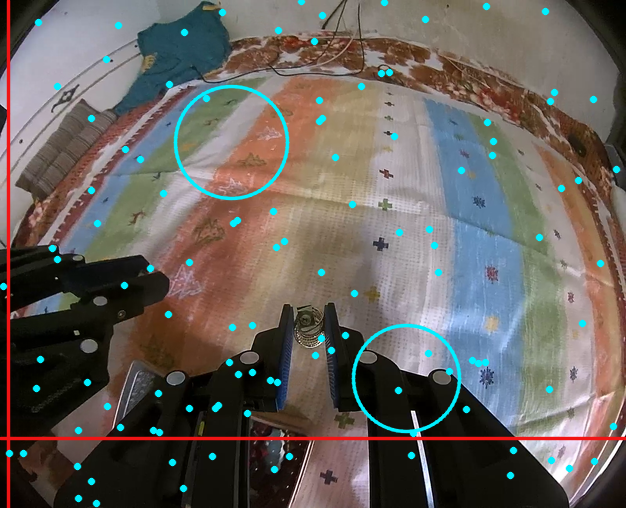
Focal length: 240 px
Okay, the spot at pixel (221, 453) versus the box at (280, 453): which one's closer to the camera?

spot at pixel (221, 453)

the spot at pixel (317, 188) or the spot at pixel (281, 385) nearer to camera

spot at pixel (281, 385)

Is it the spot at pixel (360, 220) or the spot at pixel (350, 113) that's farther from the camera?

spot at pixel (350, 113)

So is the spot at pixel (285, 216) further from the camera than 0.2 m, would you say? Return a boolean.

True

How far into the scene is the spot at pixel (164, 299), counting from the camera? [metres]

0.214

